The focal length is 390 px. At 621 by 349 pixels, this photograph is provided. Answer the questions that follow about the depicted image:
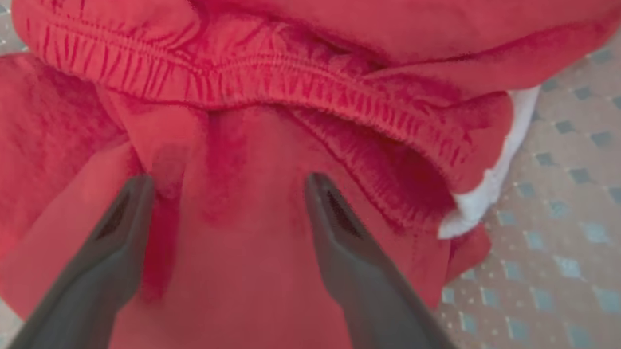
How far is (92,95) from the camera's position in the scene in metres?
0.12

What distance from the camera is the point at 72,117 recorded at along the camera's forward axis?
0.12 metres

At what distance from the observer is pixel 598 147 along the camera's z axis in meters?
0.12

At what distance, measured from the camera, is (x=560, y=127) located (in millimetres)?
131

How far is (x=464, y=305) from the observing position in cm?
14.4

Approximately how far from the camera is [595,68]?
12.3 cm

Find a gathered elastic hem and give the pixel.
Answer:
(241, 74)

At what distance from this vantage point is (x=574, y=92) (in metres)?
0.13
